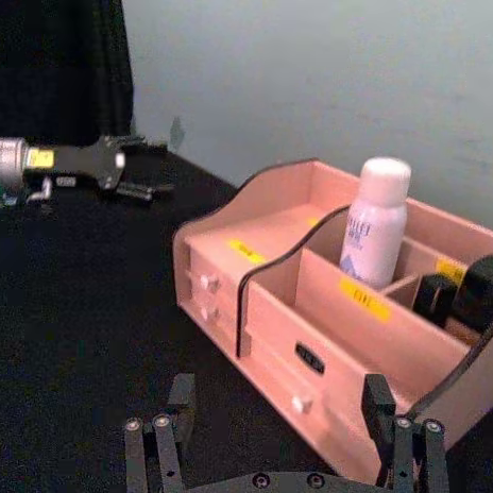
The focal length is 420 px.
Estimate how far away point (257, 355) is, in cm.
37.7
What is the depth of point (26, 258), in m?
0.527
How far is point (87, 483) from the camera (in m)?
0.284
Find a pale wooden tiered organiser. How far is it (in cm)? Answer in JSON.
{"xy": [260, 282], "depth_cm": 35.4}
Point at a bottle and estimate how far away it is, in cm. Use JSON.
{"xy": [376, 217], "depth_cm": 30.7}
